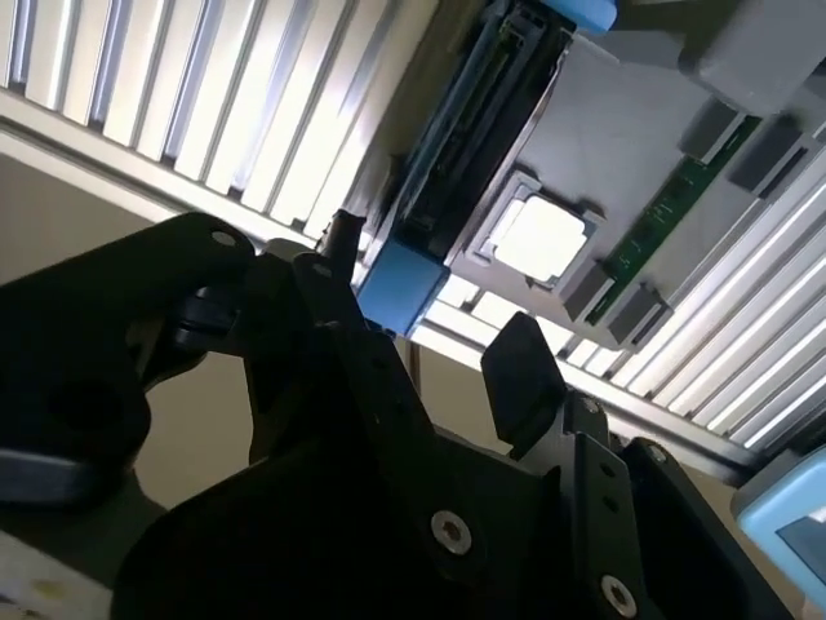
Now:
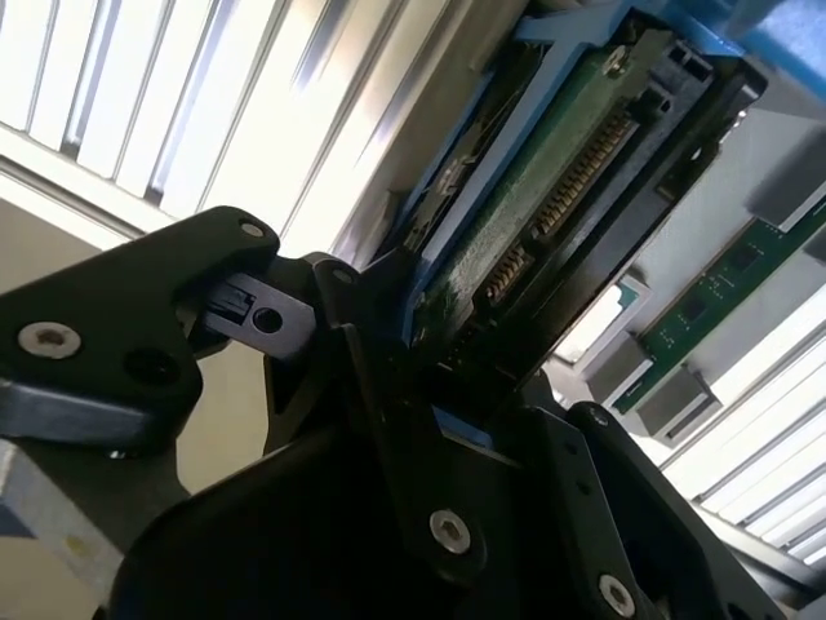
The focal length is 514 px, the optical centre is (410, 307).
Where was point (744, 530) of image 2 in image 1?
[690, 421]
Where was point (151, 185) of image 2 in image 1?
[165, 152]
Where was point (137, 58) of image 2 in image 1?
[149, 42]
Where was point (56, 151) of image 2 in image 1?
[84, 127]
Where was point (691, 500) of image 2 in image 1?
[643, 398]
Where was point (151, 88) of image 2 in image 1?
[162, 67]
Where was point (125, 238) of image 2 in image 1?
[145, 199]
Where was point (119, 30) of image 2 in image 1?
[132, 19]
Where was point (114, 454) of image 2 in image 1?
on the gripper
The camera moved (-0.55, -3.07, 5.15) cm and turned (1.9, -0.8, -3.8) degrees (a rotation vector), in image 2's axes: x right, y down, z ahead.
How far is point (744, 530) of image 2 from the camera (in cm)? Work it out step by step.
In image 1: (690, 421)
Lens distortion: small
Without the rotation = (690, 421) rotated by (-1.9, 0.8, 3.8) degrees = (693, 459)
Shift in y = 459 - 530 = -71 px
Pixels from centre = 459 - 307 = 152 px
Depth = (focal length * move down - pixels from centre * move ahead) / shift = (514 * (-3.07) - 152 * 5.15) / (-71) = (-1577.98 - 782.8) / (-71) = -2360.78 / (-71) = 33.3 cm
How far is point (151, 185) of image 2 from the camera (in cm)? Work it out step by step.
In image 1: (165, 152)
Lens distortion: small
Without the rotation = (165, 152) rotated by (-1.9, 0.8, 3.8) degrees = (186, 156)
Shift in x = 186 - 151 = 35 px
Pixels from centre = 186 - 410 = -224 px
Depth = (focal length * move right - pixels from centre * move ahead) / shift = (514 * (-0.55) - (-224) * 5.15) / 35 = (-282.7 - (-1153.6)) / 35 = 870.9 / 35 = 24.9 cm
